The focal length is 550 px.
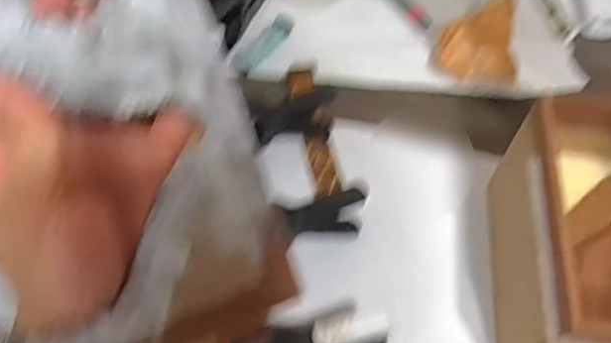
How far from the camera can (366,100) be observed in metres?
0.56

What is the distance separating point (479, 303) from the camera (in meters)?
0.43

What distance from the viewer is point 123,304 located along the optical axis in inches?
7.59

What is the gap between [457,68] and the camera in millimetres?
536

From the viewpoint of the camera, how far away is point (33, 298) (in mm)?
178

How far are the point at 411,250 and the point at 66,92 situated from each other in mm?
313

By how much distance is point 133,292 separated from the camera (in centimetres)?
19.6

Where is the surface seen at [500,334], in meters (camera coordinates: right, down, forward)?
(0.146, 0.122, 0.416)

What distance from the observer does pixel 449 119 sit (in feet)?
1.80

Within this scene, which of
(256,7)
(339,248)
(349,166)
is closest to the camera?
(339,248)

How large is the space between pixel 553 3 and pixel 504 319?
0.39 m

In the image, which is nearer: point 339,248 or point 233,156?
point 233,156

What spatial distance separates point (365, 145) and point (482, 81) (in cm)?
13.5

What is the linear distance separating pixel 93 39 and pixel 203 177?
0.07 m

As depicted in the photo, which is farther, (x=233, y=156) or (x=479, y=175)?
(x=479, y=175)

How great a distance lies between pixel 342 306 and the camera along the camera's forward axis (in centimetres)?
42.1

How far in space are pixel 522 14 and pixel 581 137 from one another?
0.28 m

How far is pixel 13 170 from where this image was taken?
19.0 centimetres

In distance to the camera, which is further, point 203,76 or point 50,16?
point 203,76

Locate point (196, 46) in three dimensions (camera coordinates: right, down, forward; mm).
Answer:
(-49, -57, 250)

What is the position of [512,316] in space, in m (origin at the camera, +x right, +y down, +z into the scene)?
(0.155, 0.109, 0.416)

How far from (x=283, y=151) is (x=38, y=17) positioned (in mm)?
302

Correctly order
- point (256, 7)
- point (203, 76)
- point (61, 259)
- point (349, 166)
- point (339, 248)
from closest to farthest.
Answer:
point (61, 259), point (203, 76), point (339, 248), point (349, 166), point (256, 7)
